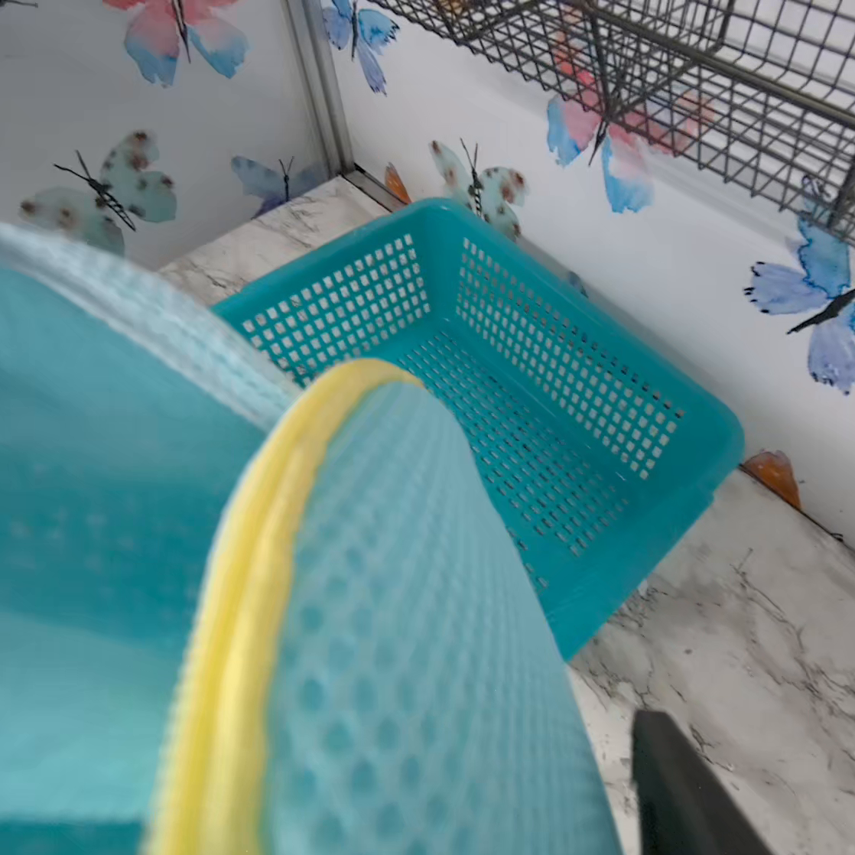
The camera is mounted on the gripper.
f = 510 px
**Question:** Estimate how much forward motion is left before the fingertips draw even with the rigid teal basket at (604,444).
**Answer:** About 0.340 m.

**Question:** Right or left: which way to slide the gripper toward the rigid teal basket?
**Answer:** Right.

